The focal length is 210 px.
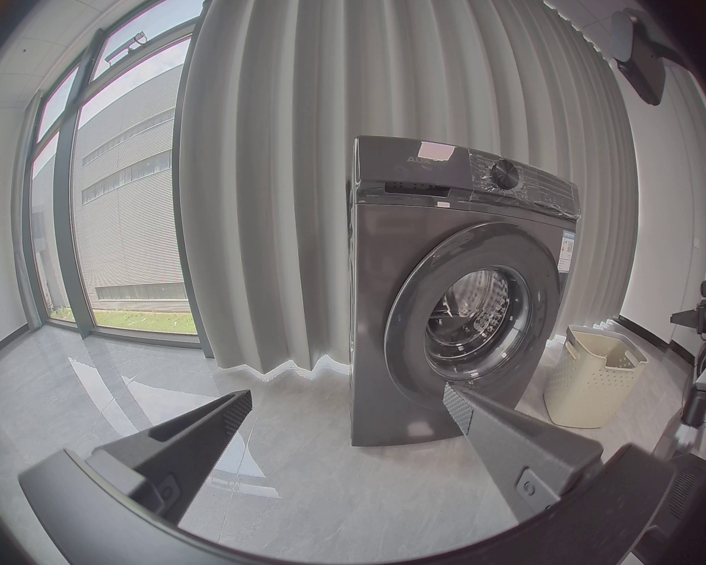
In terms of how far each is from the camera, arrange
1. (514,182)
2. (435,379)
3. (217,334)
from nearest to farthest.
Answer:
(514,182), (435,379), (217,334)

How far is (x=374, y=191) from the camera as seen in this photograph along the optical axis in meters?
0.34

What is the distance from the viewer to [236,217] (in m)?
0.66

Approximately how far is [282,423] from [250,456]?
17.0 centimetres

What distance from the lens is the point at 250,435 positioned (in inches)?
22.18

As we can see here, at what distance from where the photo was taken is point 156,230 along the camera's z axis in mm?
848

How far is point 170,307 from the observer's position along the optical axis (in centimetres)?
104.8

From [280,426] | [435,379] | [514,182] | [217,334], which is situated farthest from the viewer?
[217,334]

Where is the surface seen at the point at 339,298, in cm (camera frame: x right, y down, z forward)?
(-5.3, 6.6, 82.5)

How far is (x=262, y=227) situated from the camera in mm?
724

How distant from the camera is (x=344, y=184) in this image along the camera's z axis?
0.68m

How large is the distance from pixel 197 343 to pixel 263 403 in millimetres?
648

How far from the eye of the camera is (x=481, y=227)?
0.36 m

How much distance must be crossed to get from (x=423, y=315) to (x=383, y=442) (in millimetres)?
472

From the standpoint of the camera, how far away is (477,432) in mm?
64

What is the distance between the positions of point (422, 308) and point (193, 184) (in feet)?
2.92

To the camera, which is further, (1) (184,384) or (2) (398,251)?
(1) (184,384)

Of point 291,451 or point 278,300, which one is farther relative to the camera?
point 278,300

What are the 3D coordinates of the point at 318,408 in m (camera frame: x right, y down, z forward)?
(-0.134, 0.497, 0.721)

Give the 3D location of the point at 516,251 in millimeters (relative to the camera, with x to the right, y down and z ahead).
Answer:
(361, -71, 384)

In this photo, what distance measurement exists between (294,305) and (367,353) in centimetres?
47.0

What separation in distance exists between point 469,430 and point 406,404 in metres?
0.51
